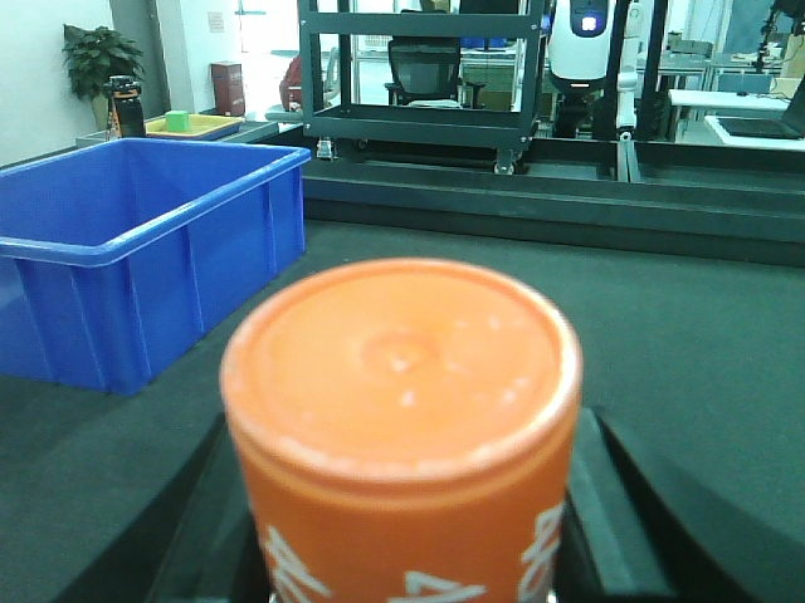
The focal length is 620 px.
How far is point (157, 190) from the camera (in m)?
1.048
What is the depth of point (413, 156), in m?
2.001
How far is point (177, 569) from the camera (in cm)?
7.9
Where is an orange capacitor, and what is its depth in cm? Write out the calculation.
Pixel: (400, 413)
Edge pixels: (230, 430), (574, 430)
Size in pixels = 574 - 230 = 344 px
True size: about 4.5 cm
Depth = focal length * true size / size in pixels = 620 * 4.5 / 344 = 8.1 cm
